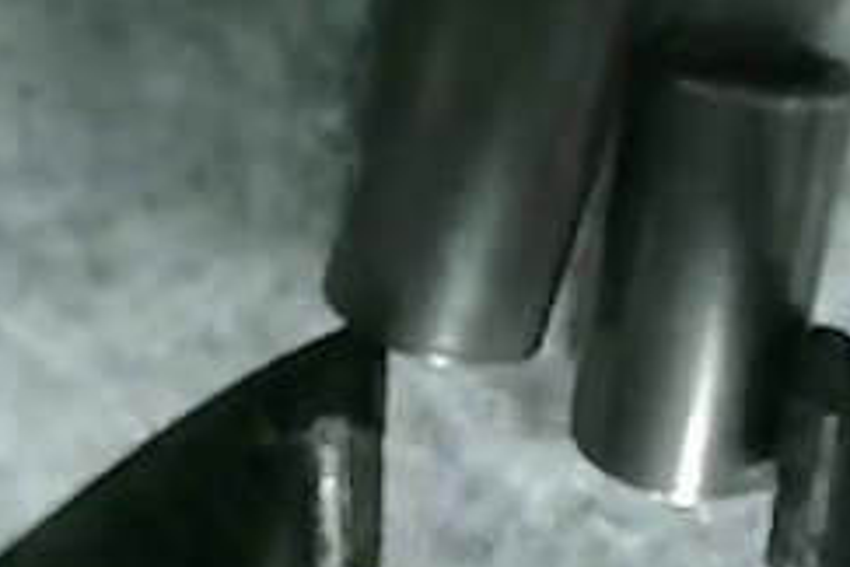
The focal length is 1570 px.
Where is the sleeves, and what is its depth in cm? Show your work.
Position in the image: (487, 159)
Edges: (366, 92), (608, 147)
Span in the image = √((608 - 366)² + (147 - 92)²) = 248 px
Actual span ≈ 1.8 cm
Depth = focal length · actual span / span in the image = 1570 · 1.8 / 248 = 11.4 cm
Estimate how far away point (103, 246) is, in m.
0.129
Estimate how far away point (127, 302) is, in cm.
13.0
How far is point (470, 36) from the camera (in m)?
0.108
